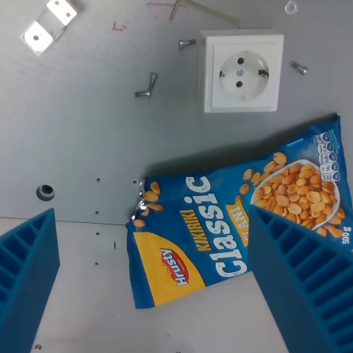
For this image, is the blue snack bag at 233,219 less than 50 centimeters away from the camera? yes
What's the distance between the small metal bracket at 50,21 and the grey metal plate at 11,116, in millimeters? 77
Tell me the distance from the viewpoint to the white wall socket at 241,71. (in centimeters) 34.3
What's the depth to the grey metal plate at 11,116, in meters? 0.362
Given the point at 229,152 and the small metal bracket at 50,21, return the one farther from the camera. point at 229,152
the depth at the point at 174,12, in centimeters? 34.1
